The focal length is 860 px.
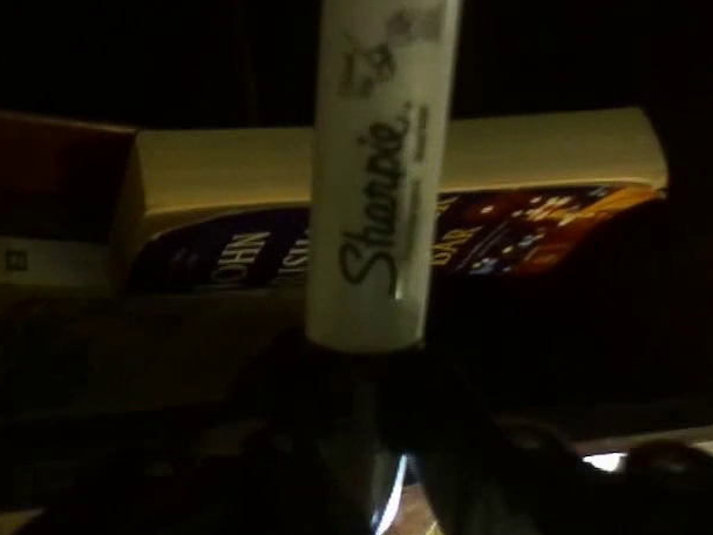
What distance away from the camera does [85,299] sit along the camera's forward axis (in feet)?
1.155

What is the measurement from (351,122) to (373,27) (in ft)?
0.050

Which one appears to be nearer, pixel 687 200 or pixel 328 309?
pixel 328 309

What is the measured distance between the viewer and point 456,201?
0.319 m

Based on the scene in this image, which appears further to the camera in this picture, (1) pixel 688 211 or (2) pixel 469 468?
(1) pixel 688 211

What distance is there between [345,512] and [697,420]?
0.349 metres

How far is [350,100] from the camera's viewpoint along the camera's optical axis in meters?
0.141

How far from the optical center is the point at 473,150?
12.52 inches

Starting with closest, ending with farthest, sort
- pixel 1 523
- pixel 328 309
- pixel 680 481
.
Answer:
1. pixel 680 481
2. pixel 328 309
3. pixel 1 523

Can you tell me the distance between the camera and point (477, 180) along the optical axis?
31.4cm

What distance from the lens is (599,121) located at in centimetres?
34.2

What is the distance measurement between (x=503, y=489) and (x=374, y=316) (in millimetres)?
47

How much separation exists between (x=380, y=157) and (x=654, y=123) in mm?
361

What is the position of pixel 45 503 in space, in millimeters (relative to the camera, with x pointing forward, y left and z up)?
(212, 80, -62)

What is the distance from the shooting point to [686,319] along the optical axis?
457 mm

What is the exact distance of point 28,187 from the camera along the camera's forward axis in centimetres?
29.5

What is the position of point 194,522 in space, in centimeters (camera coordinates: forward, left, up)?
(11.3, 2.2, -3.4)

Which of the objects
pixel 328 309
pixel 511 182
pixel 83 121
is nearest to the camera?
pixel 328 309

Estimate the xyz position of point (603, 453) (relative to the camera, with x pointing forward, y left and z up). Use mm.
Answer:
(380, -101, -78)

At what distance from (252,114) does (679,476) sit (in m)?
0.224

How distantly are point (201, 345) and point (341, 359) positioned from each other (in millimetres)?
223

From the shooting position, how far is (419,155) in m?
0.145

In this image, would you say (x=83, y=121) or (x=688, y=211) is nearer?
(x=83, y=121)
